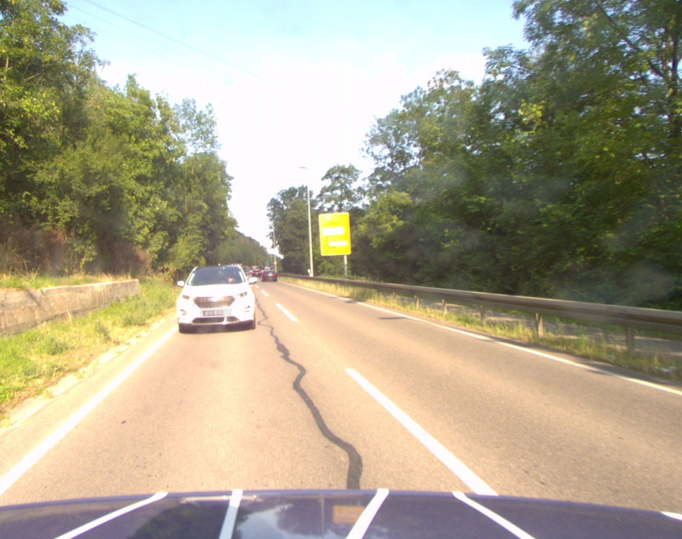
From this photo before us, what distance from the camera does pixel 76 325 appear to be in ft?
34.3

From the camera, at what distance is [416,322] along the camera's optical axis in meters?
12.9

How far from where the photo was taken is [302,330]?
1099cm

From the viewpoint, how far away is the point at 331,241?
3659cm

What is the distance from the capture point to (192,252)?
33.4 metres

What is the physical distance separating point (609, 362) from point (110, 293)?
1372 cm

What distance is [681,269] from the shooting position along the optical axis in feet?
37.0

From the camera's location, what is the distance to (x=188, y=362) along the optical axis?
7.33 metres

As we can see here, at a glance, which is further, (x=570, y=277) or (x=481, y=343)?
(x=570, y=277)

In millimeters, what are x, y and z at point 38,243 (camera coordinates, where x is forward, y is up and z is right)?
(12747, 929, -10328)

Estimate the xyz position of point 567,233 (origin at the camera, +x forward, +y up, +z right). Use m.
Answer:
(14.23, 1.01, 6.13)

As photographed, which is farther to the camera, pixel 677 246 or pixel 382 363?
pixel 677 246

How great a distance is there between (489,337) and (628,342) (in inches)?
95.6

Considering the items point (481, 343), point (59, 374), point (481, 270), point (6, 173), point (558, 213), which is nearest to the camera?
point (59, 374)

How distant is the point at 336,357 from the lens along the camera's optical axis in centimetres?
798

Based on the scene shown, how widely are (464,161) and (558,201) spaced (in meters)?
5.46

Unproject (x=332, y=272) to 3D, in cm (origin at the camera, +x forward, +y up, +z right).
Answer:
(5464, -36, -162)

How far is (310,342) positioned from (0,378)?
19.1 feet

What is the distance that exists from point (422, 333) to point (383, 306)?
20.5ft

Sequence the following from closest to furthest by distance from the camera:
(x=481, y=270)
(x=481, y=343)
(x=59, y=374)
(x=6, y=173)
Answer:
1. (x=59, y=374)
2. (x=481, y=343)
3. (x=6, y=173)
4. (x=481, y=270)

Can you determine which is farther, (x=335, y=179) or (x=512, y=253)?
(x=335, y=179)

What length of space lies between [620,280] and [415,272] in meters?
16.0

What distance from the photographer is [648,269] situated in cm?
1183
